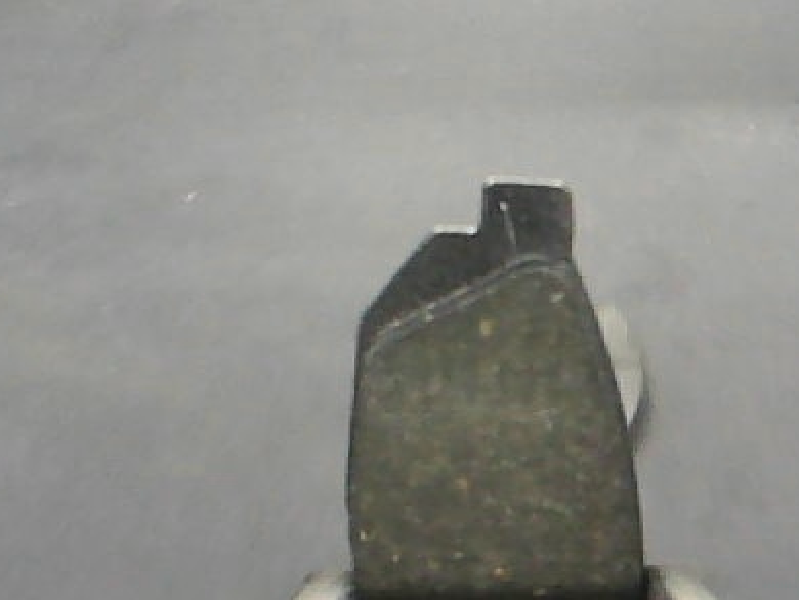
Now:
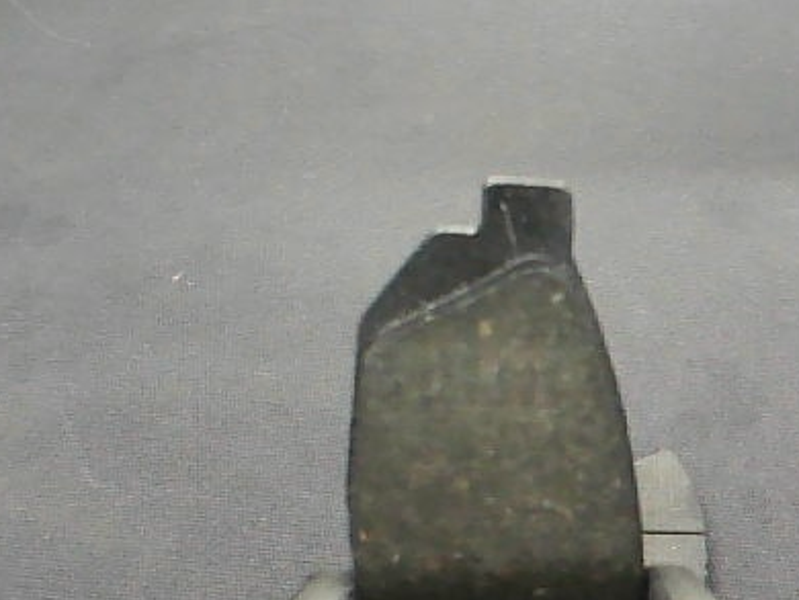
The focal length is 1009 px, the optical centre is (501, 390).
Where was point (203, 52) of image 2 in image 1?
[200, 21]
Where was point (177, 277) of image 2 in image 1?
[190, 196]
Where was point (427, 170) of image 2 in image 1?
[403, 110]
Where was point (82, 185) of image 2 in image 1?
[101, 128]
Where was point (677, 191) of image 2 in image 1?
[620, 121]
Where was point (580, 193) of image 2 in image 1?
[537, 125]
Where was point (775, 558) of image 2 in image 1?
[699, 383]
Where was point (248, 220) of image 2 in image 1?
[249, 152]
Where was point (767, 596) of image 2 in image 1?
[692, 410]
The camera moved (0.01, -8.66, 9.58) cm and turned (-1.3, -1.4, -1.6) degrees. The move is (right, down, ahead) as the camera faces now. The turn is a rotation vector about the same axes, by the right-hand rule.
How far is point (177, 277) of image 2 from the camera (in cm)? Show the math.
Same point in image 1: (190, 196)
Lens distortion: small
With the camera's turn undone = (190, 196) rotated by (1.3, 1.4, 1.6) degrees = (221, 165)
Disparity in y = 165 − 277 = -112 px
Pixels from centre = 165 − 390 = -225 px
Depth = (focal length × move down − pixels from centre × move ahead) / disparity = (1009 × (-8.66) − (-225) × 9.58) / (-112) = (-8737.94 − (-2155.5)) / (-112) = -6582.44 / (-112) = 58.8 cm
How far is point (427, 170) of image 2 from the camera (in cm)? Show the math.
Same point in image 1: (403, 110)
Lens distortion: small
With the camera's turn undone = (403, 110) rotated by (1.3, 1.4, 1.6) degrees = (435, 83)
Disparity in y = 83 − 170 = -87 px
Pixels from centre = 83 − 390 = -307 px
Depth = (focal length × move down − pixels from centre × move ahead) / disparity = (1009 × (-8.66) − (-307) × 9.58) / (-87) = (-8737.94 − (-2941.06)) / (-87) = -5796.88 / (-87) = 66.6 cm
